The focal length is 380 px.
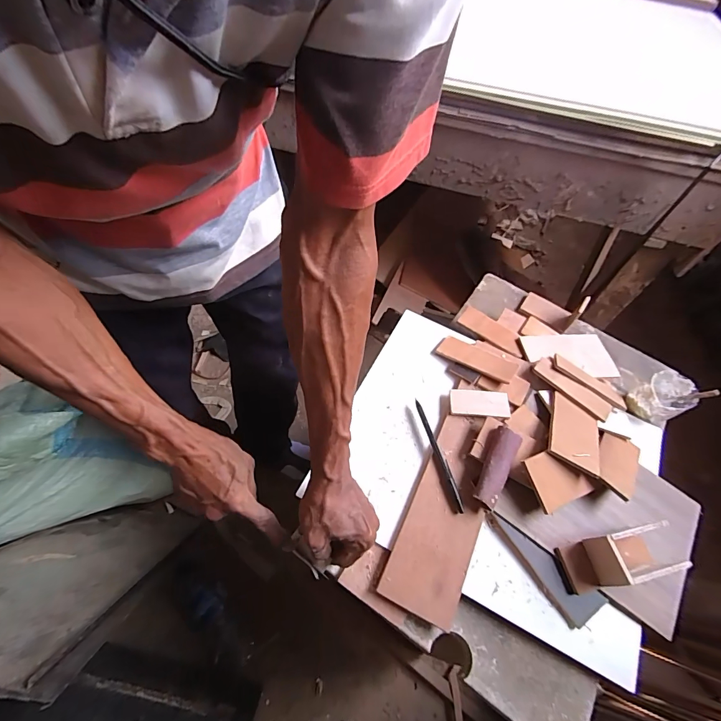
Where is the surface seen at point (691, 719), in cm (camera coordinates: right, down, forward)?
(60.7, 66.5, 69.6)

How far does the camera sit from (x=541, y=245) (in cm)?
175.3

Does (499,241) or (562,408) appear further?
(499,241)

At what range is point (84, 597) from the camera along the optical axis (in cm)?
50.0

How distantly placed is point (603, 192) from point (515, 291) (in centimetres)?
32.3

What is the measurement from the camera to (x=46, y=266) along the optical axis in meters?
0.279

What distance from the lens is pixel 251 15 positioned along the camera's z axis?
0.621 feet

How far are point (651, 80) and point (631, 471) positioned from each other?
1.161 m

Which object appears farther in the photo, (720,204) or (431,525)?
(720,204)

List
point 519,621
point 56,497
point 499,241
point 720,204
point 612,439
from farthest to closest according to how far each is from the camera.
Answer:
point 499,241 > point 720,204 > point 56,497 > point 612,439 > point 519,621

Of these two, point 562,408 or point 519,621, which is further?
point 562,408

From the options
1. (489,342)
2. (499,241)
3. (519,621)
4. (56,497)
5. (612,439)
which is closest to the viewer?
(519,621)

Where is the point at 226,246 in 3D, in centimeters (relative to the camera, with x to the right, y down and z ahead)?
(-16.0, -13.3, 44.9)

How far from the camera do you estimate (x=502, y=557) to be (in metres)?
0.433

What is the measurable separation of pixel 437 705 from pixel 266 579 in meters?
0.452

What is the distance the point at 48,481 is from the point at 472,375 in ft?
2.535

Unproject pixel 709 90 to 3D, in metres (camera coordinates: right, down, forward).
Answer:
(0.807, -0.621, 0.994)

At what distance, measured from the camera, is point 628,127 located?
0.768m

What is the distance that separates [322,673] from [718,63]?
1652 millimetres

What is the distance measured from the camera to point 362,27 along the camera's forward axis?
200 millimetres

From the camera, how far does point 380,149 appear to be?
0.793 ft

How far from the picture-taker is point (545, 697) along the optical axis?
37.3 cm

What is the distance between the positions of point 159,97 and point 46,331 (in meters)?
0.187
